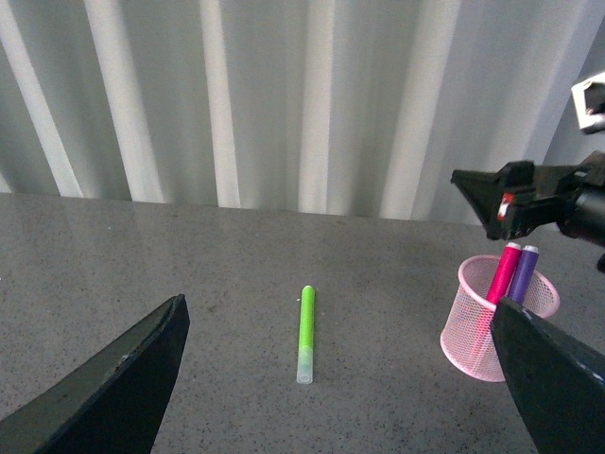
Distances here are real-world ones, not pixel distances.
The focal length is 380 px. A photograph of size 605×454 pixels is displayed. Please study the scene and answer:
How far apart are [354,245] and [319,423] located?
0.302 metres

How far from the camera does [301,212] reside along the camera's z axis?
69.0 centimetres

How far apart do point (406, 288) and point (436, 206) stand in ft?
0.760

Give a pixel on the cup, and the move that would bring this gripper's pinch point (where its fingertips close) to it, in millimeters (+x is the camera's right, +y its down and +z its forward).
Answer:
(477,326), offset (160, 69, 259)

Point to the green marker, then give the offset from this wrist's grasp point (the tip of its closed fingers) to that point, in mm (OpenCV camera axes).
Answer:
(306,332), offset (-4, 89, 317)

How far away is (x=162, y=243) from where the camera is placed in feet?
1.879

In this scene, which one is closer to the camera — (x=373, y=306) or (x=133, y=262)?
(x=373, y=306)

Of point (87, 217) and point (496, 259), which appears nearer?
point (496, 259)

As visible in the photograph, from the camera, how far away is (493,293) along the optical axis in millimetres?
348

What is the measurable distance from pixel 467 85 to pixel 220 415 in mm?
548

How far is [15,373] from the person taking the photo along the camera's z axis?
0.371 meters

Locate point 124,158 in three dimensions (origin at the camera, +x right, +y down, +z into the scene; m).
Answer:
(-0.303, -0.126, 0.639)

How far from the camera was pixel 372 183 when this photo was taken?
0.678 m

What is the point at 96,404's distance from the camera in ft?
0.206

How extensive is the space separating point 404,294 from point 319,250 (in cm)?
14.5

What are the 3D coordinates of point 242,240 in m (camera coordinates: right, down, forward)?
(-0.093, 0.013, 0.589)

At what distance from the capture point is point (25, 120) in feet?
2.105

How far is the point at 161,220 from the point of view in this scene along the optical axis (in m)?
0.631

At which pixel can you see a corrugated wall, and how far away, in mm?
(283, 94), 602 mm

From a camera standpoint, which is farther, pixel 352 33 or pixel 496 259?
pixel 352 33
